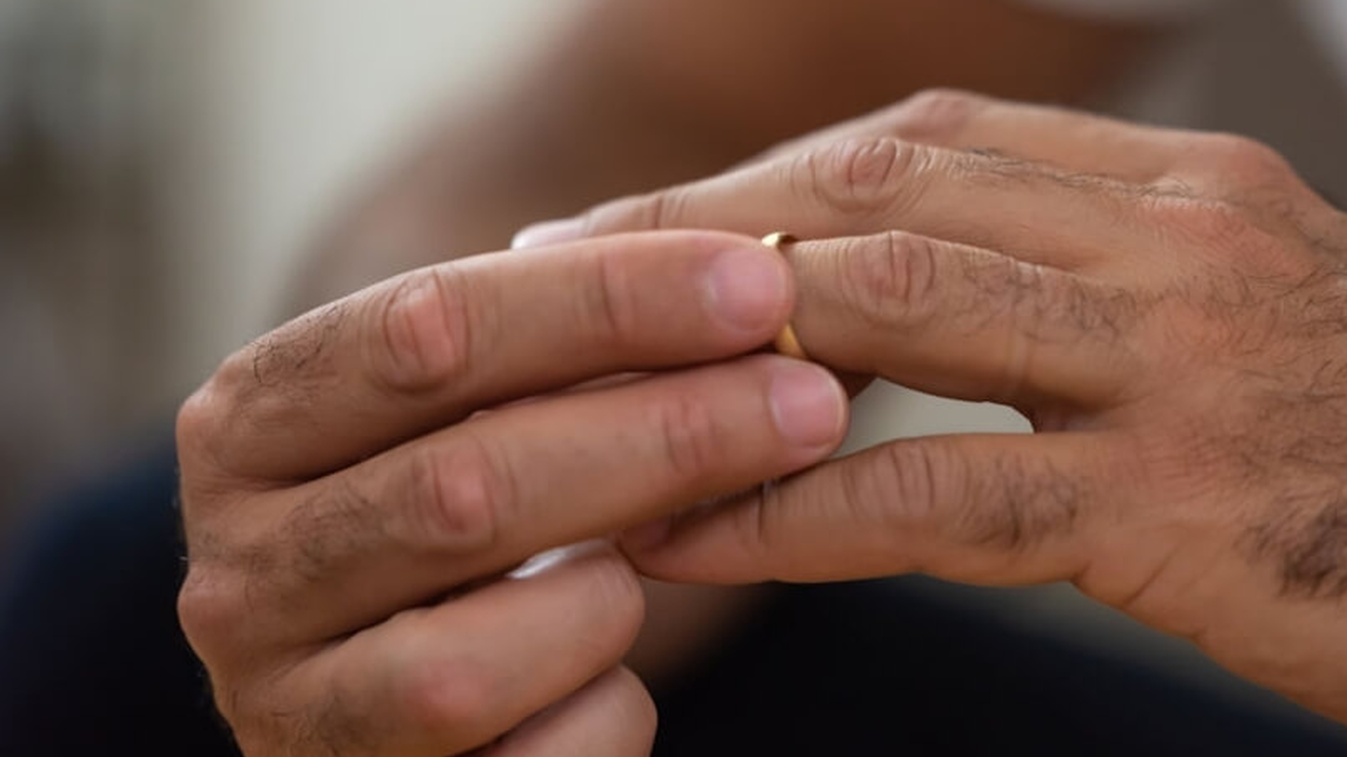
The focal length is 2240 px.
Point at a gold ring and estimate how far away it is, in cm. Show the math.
Position in the image: (789, 328)
Edges: (776, 231), (791, 358)
Span in the image = √((791 − 776)² + (358 − 231)²) = 128 px
Actual span ≈ 2.1 cm
Distance = focal length × actual span ÷ span in the image = 2240 × 2.1 ÷ 128 = 36.8 cm
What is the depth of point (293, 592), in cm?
35.8
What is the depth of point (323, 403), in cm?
36.0
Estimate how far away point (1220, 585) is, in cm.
36.0
